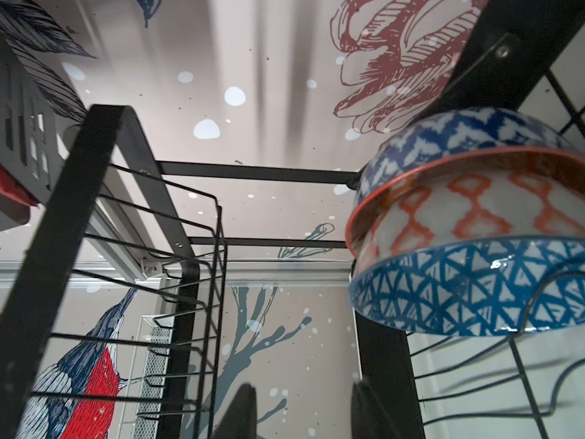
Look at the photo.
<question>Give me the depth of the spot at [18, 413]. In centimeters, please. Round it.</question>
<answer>10 cm</answer>
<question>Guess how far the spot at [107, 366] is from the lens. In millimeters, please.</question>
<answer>610 mm</answer>
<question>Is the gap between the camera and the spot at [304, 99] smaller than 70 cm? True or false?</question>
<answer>true</answer>
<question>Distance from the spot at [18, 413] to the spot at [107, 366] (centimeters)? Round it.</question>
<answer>60 cm</answer>
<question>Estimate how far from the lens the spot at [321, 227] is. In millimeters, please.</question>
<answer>576 mm</answer>
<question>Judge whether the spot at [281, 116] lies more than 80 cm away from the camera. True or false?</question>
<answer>false</answer>
